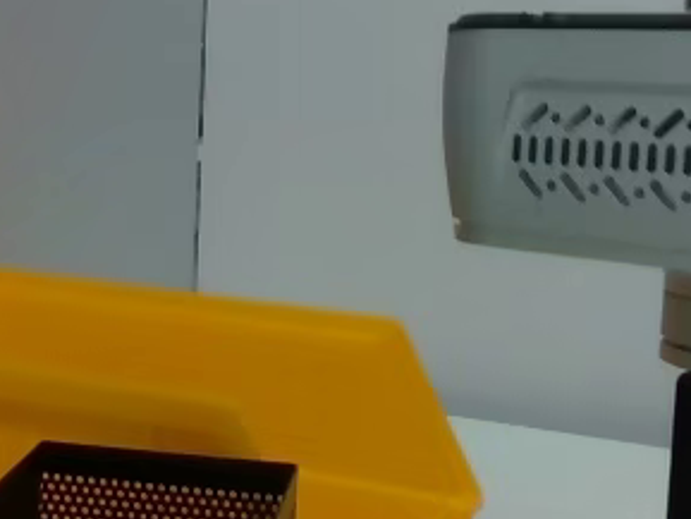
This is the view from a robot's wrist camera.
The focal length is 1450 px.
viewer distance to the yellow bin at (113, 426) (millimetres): 418
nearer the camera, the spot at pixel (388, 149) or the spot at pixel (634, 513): spot at pixel (634, 513)
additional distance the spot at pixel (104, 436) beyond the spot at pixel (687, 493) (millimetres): 145
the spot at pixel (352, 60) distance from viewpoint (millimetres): 899
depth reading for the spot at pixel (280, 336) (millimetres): 537
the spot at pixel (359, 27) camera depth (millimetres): 895
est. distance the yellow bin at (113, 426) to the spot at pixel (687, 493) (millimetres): 192
